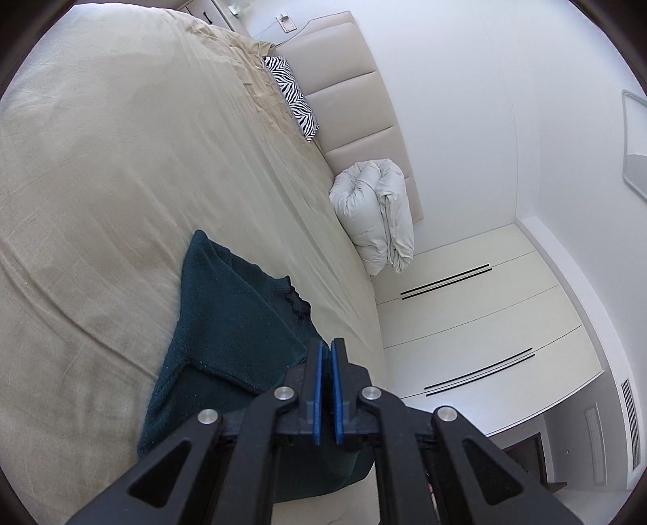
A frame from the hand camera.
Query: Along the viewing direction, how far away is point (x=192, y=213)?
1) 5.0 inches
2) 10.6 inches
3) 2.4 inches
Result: 2) 10.6 inches
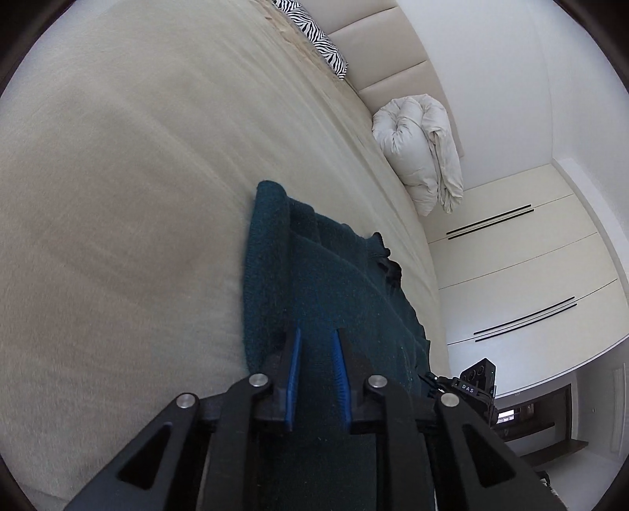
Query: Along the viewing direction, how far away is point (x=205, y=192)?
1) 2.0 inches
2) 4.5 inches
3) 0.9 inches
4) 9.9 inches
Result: 2) 4.5 inches
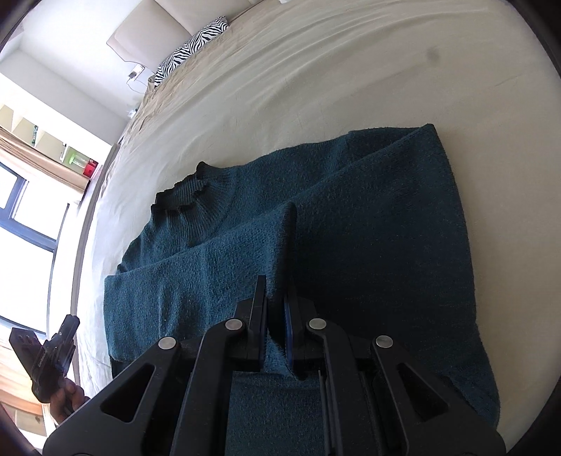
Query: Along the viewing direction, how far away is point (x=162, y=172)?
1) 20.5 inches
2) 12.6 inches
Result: 2) 12.6 inches
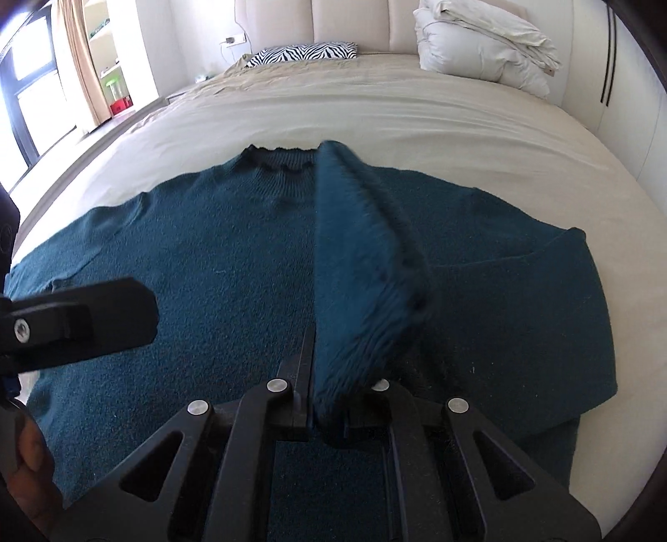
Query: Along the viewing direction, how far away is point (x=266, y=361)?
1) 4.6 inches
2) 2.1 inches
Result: 1) 4.6 inches
